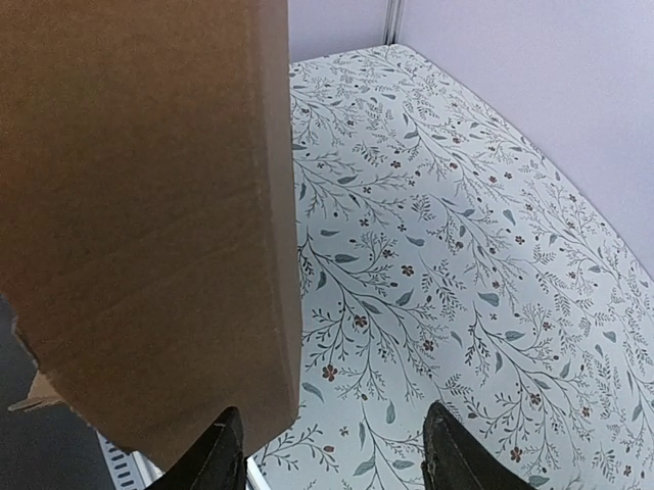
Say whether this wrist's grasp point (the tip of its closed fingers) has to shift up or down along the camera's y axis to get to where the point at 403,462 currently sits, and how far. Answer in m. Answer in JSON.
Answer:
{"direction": "down", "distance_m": 0.185}

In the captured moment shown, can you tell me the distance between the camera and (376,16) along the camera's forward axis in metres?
0.79

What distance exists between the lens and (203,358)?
0.08 metres

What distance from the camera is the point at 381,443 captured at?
13.10 inches

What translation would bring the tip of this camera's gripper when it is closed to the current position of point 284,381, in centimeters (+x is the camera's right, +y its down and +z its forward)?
(-1.6, -0.5, 2.1)

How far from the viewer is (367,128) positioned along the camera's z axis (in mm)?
609

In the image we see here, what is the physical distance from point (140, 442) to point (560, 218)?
25.30 inches

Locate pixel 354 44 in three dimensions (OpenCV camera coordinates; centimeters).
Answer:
(6.9, -53.5, 83.3)

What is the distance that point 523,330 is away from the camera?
407 millimetres

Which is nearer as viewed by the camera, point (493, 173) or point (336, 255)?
point (336, 255)

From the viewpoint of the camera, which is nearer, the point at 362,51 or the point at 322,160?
the point at 322,160

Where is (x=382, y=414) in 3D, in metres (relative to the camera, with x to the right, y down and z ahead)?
(0.060, 0.190, 0.351)

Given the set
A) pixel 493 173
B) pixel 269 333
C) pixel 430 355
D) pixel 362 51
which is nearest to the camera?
pixel 269 333

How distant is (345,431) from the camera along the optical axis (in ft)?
1.12

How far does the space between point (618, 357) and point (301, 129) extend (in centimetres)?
65.3

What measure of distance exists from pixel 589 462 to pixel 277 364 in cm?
47.5

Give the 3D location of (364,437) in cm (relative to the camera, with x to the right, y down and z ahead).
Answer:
(3.9, 21.0, 33.7)

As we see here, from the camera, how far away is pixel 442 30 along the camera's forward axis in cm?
69.7

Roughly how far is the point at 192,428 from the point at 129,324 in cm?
5.0

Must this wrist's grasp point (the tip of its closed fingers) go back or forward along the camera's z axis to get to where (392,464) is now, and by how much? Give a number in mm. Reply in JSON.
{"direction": "forward", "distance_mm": 226}

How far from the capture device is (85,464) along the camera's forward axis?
28.5 cm

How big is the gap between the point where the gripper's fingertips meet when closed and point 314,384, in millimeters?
295

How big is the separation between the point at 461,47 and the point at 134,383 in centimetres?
85.6

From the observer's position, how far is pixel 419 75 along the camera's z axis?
2.417 ft

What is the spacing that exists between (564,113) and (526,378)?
1.604 feet

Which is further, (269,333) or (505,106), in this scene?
(505,106)

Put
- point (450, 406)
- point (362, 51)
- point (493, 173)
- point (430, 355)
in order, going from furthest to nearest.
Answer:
point (362, 51)
point (493, 173)
point (430, 355)
point (450, 406)
